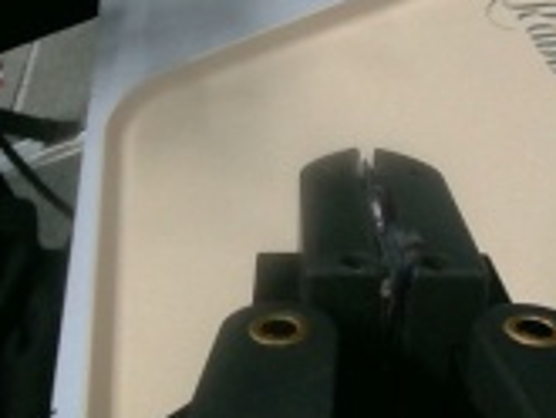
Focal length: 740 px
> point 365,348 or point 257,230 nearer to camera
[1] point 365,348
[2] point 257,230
[1]
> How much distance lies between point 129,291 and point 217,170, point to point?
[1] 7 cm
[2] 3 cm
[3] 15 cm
[1]
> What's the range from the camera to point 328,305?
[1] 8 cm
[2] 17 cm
[1]
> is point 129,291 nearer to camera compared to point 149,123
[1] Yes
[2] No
[1]
